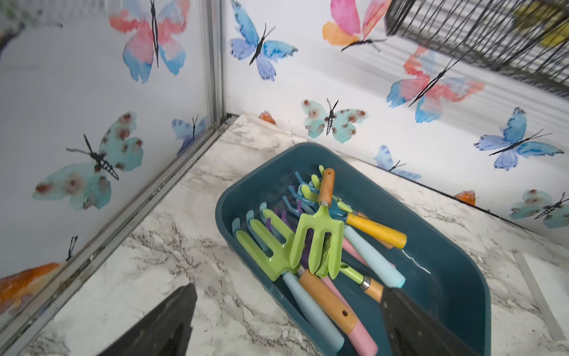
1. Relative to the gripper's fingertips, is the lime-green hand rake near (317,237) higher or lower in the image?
In the image, the lime-green hand rake near (317,237) appears higher than the gripper's fingertips.
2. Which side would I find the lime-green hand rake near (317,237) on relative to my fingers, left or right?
My answer: right.
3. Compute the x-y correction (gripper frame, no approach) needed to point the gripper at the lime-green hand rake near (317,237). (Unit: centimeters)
It's 4.6 centimeters right and 11.7 centimeters down in the gripper's frame.
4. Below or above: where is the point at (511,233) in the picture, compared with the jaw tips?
The point at (511,233) appears above the jaw tips in the picture.
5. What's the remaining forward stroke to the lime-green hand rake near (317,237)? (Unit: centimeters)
About 17.0 centimeters.
